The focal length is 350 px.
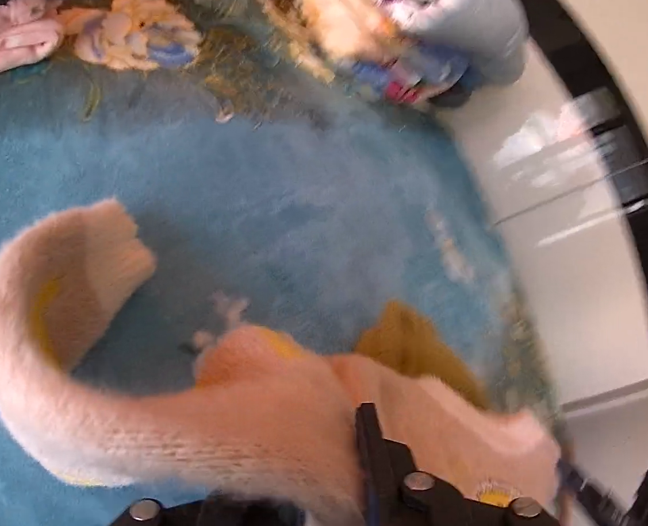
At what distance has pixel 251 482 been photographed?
0.068m

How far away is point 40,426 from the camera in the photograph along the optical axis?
6.4cm

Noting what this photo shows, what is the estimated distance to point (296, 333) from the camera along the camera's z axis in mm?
302

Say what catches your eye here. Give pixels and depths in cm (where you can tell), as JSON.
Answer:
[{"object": "blue floral bedspread", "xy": [8, 192]}, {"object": "white floor", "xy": [582, 237], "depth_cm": 120.2}, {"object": "fuzzy pale pink sweater", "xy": [187, 433]}]

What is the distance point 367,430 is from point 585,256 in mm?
1569

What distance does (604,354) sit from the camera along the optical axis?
4.042ft

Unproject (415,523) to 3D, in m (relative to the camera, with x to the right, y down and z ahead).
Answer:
(0.020, 0.054, 0.058)

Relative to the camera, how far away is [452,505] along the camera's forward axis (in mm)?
60

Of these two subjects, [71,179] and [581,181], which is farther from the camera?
[581,181]

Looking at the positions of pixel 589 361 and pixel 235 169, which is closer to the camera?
pixel 235 169

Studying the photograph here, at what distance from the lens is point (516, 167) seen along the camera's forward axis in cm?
127.5

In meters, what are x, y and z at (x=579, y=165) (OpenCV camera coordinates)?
(1.029, -0.449, 1.140)

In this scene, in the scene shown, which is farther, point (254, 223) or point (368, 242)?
point (368, 242)

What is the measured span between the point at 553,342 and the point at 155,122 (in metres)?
1.670

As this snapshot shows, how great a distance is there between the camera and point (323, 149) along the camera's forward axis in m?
0.476

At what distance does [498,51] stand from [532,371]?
91.8cm

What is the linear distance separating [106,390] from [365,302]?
0.948 feet

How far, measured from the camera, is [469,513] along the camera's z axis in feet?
0.185
